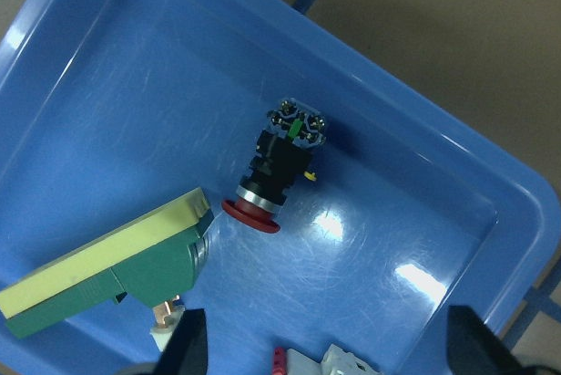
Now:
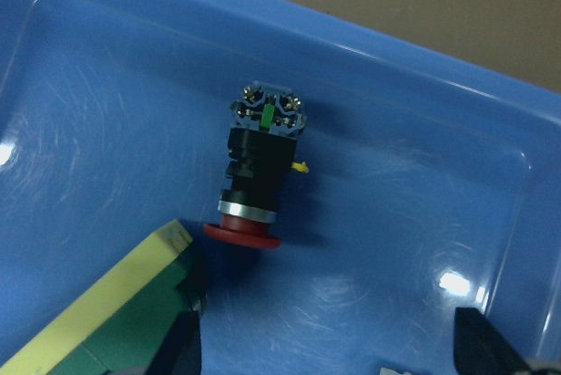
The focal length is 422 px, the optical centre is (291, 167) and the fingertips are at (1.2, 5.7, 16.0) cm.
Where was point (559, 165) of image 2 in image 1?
[520, 228]
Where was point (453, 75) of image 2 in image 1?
[454, 133]
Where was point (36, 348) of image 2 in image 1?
[74, 263]
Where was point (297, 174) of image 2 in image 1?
[305, 180]
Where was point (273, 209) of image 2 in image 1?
[279, 203]
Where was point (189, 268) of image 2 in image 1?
[203, 230]
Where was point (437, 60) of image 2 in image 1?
[445, 119]
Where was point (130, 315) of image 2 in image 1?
[151, 256]
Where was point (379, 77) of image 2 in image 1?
[395, 117]
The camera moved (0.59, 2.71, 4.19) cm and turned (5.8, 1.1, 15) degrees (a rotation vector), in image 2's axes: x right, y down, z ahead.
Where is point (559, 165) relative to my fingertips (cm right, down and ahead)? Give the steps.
Same point in image 1: (520, 228)
Lens distortion: small
Corrected for the turn = (520, 228) rotated by (-5.8, -1.1, -15) degrees = (526, 210)
Disparity in y = 210 - 165 = 45 px
Pixels from centre = 210 - 167 = 43 px
Depth = (focal length * move down - pixels from centre * move ahead) / disparity = (422 * 2.71 - 43 * 4.19) / 45 = (1143.62 - 180.17) / 45 = 963.45 / 45 = 21.4 cm
Right of the camera = (x - centre x) * depth / focal length = (559 - 291) * 21.4 / 422 = 13.6 cm
Down from the camera = (y - centre y) * depth / focal length = (165 - 167) * 21.4 / 422 = -0.1 cm
From the fingertips = (right, down, depth) - fingertips = (13.6, -0.1, 21.4) - (1.2, 5.7, 16.0) = (12.4, -5.8, 5.4) cm
Between the fingers? no
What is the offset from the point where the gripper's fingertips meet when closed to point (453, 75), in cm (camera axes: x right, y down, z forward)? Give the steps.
Same point in image 1: (454, 133)
Lens distortion: small
Corrected for the turn = (454, 133) rotated by (-5.8, -1.1, -15) degrees = (435, 136)
Disparity in y = 136 - 75 = 61 px
Pixels from centre = 136 - 167 = -31 px
Depth = (focal length * move down - pixels from centre * move ahead) / disparity = (422 * 2.71 - (-31) * 4.19) / 61 = (1143.62 - (-129.89)) / 61 = 1273.51 / 61 = 20.9 cm
Right of the camera = (x - centre x) * depth / focal length = (453 - 291) * 20.9 / 422 = 8.0 cm
Down from the camera = (y - centre y) * depth / focal length = (75 - 167) * 20.9 / 422 = -4.6 cm
From the fingertips = (right, down, depth) - fingertips = (8.0, -4.6, 20.9) - (1.2, 5.7, 16.0) = (6.8, -10.3, 4.9) cm
Between the fingers? no
